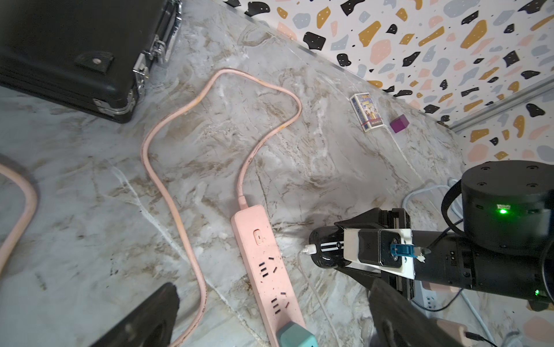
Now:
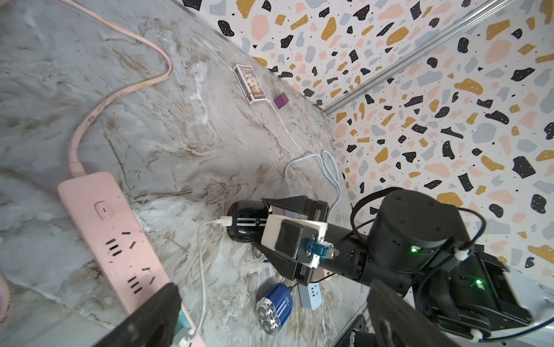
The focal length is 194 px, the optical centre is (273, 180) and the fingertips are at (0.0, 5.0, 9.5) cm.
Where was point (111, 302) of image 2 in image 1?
[255, 313]
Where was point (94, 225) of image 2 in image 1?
[253, 249]
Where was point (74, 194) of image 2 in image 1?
[242, 222]
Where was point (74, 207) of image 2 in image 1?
[242, 233]
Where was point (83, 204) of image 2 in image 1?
[247, 231]
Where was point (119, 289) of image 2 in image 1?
[266, 307]
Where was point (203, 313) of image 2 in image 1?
[320, 345]
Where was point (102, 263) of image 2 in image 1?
[256, 282]
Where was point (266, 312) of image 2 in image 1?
out of view
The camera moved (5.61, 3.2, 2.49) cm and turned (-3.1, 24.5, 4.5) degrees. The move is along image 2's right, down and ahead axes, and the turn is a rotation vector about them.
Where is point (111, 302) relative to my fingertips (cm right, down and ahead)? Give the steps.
Match in image 1: (255, 313)
Lens distortion: small
Without the rotation = (255, 313) rotated by (3.1, -24.5, -4.5) degrees = (177, 318)
Parallax in x = 177 − 111 = 66 px
Pixels from centre = 177 − 273 = -96 px
Depth = (focal length × move right − pixels from centre × move ahead) ÷ parallax = (194 × 5.61 − (-96) × 2.49) ÷ 66 = (1088.34 − (-239.04)) ÷ 66 = 1327.38 ÷ 66 = 20.1 cm
Right of the camera ≈ -16.8 cm
Down from the camera ≈ 11.8 cm
From the fingertips = (right, down, depth) − fingertips = (-16.8, 11.8, 20.1) − (0.0, 5.0, 9.5) = (-16.8, 6.8, 10.6) cm
Is that point where the fingertips would close? no
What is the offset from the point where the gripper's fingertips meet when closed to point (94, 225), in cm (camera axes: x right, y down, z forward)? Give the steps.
Match in image 1: (253, 249)
Lens distortion: small
Without the rotation = (253, 249) rotated by (3.1, -24.5, -4.5) degrees = (167, 251)
Parallax in x = 167 − 94 = 73 px
Pixels from centre = 167 − 273 = -106 px
Depth = (focal length × move right − pixels from centre × move ahead) ÷ parallax = (194 × 5.61 − (-106) × 2.49) ÷ 73 = (1088.34 − (-263.94)) ÷ 73 = 1352.28 ÷ 73 = 18.5 cm
Right of the camera ≈ -17.1 cm
Down from the camera ≈ 4.0 cm
From the fingertips = (right, down, depth) − fingertips = (-17.1, 4.0, 18.5) − (0.0, 5.0, 9.5) = (-17.1, -1.0, 9.0) cm
Is that point where the fingertips would close? no
